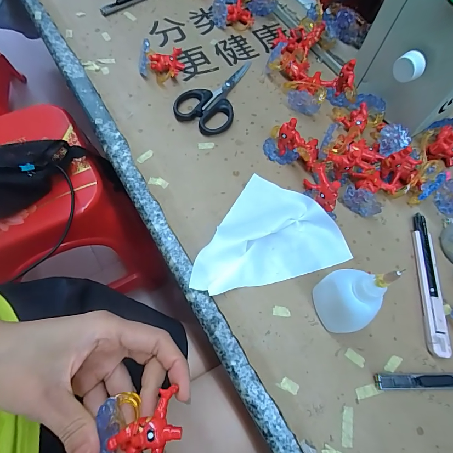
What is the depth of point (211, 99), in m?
0.348
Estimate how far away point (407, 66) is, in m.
0.287
